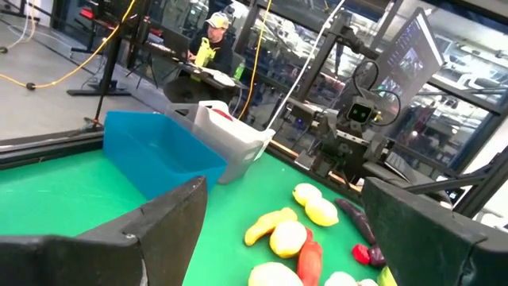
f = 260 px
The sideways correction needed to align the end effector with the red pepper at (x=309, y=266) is 62 millimeters right.
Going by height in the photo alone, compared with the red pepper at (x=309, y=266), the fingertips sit higher.
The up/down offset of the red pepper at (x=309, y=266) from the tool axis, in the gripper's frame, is 219 millimeters down.
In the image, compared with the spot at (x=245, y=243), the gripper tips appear higher.
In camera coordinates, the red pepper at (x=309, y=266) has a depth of 350 millimeters.
